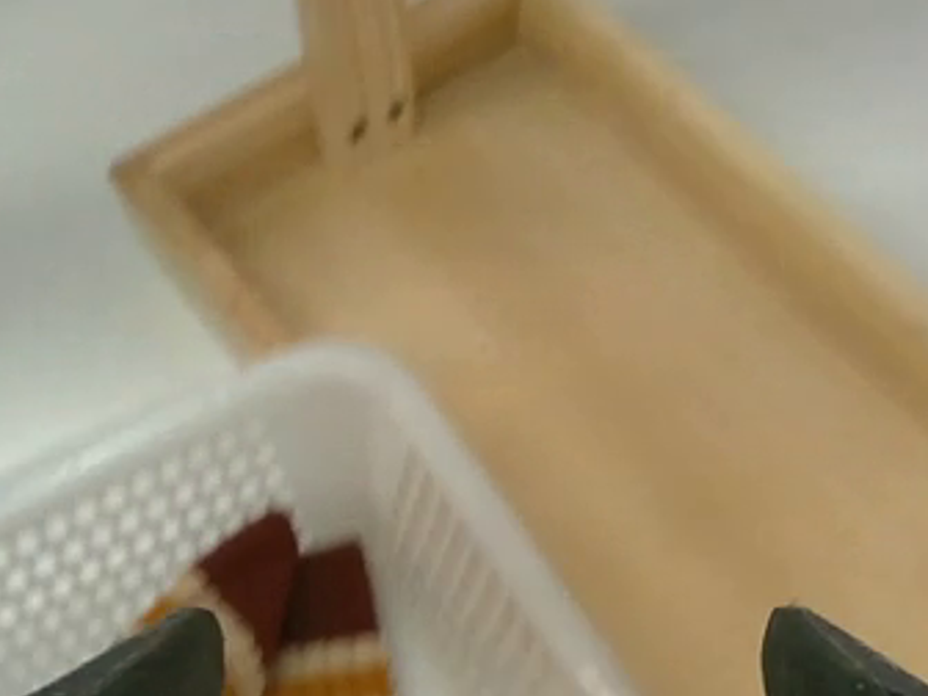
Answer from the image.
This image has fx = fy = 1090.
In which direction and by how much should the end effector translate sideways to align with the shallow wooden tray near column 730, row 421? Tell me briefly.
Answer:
3.9 inches right.
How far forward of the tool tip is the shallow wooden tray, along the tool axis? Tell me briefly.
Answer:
About 9.9 inches along the axis.
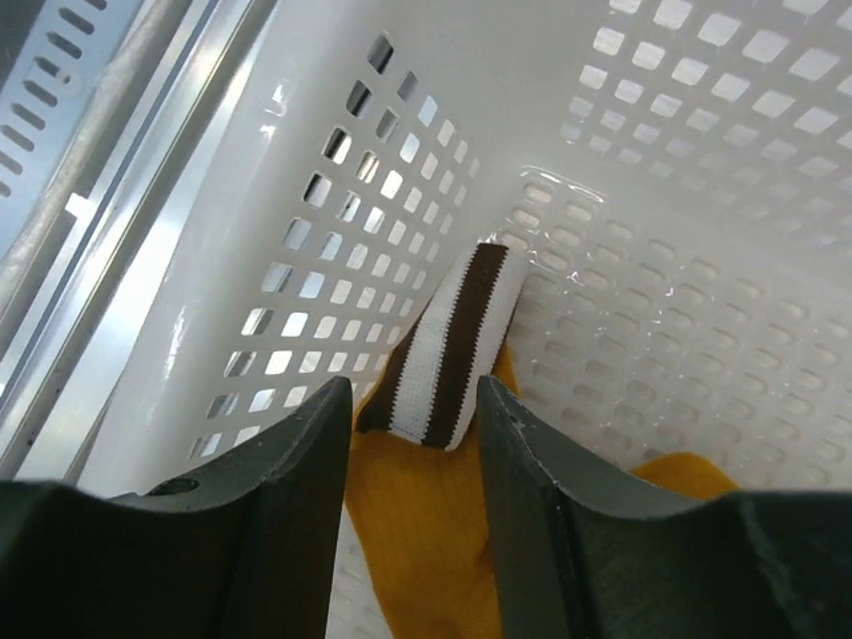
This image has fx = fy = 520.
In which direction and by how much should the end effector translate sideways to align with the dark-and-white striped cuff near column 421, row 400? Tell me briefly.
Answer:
0.1 inches right.
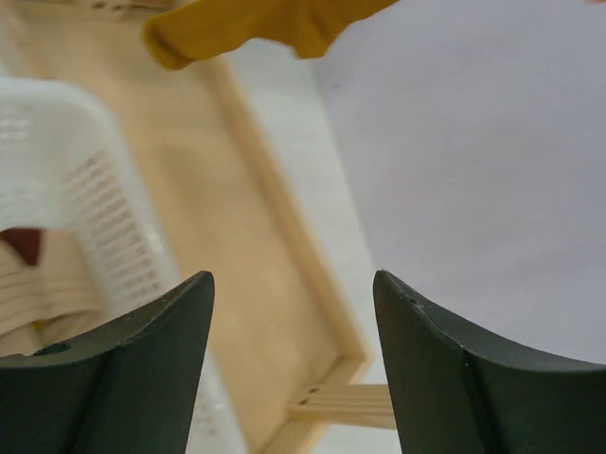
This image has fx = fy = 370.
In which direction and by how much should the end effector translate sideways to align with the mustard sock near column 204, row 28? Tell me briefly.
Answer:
3.0 inches left.
